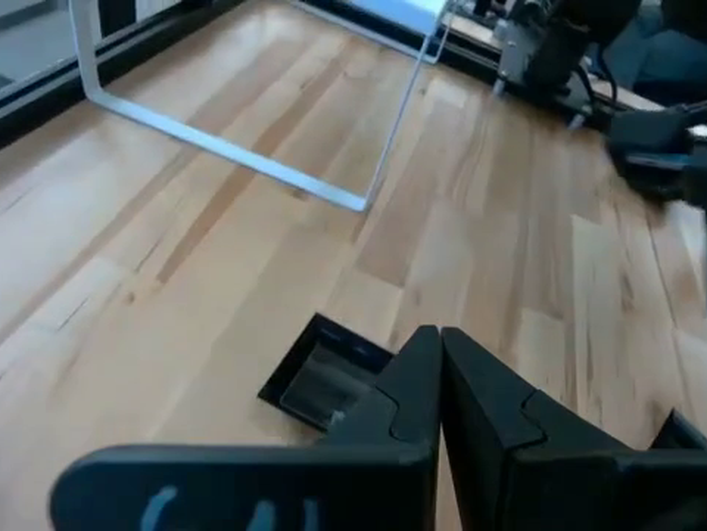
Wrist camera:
1. How far into the scene is the point at [203, 396], counting from the camera?
Maybe 0.251 metres.
2. Please tell me the depth of the point at [332, 165] as seen from the camera.
The point at [332, 165] sits about 0.401 metres away.
3. Guess how far the point at [153, 43] is from the lens.
0.438 metres.
